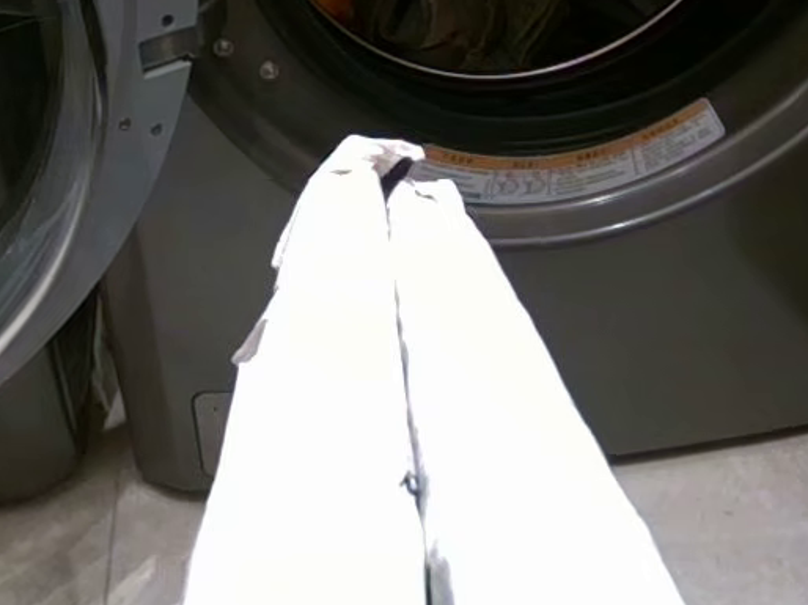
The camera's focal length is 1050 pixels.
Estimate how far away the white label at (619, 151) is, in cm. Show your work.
Real size ≈ 20.3 cm
Edges: (453, 180), (723, 134)
Size in pixels = √((723 - 453)² + (180 - 134)²) = 274 px
Distance from the camera = focal length · real size / size in pixels = 1050 · 20.3 / 274 = 77.8 cm
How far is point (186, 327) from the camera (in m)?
0.81
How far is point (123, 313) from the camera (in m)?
0.81
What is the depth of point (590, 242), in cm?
78.6
